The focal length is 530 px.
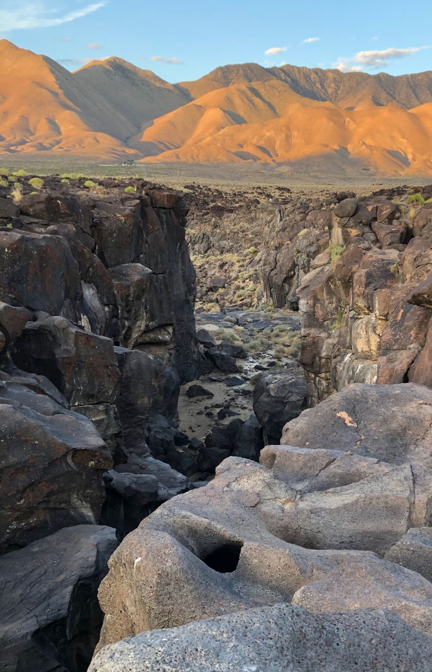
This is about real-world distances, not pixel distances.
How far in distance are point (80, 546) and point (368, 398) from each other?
5.21m

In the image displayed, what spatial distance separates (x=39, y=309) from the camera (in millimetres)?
13375

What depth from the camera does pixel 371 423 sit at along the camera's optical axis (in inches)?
332

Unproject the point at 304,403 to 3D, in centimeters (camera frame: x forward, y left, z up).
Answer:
(2034, -339, -258)

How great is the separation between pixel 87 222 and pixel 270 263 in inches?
1183

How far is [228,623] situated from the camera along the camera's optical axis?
3342mm

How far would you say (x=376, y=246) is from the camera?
21.7 metres

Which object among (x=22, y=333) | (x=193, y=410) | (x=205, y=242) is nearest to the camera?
(x=22, y=333)

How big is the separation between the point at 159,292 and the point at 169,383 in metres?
4.43

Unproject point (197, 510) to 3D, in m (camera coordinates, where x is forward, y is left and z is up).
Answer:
(6.12, 0.22, -2.01)

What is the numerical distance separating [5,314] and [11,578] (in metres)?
5.02

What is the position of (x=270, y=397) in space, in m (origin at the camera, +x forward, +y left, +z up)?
(20.38, -2.10, -2.35)

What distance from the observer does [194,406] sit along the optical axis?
999 inches

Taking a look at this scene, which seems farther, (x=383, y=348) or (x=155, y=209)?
(x=155, y=209)

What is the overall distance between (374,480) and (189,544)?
2.65 m

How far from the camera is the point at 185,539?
5.63 m

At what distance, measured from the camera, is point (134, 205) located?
24.0m

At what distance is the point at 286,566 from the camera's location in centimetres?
520

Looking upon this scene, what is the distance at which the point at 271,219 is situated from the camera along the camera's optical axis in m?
63.8

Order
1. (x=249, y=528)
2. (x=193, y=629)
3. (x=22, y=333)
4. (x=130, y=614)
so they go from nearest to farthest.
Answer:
(x=193, y=629) → (x=130, y=614) → (x=249, y=528) → (x=22, y=333)

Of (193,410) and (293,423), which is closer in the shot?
(293,423)

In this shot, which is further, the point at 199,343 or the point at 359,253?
the point at 199,343

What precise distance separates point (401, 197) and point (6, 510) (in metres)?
40.3
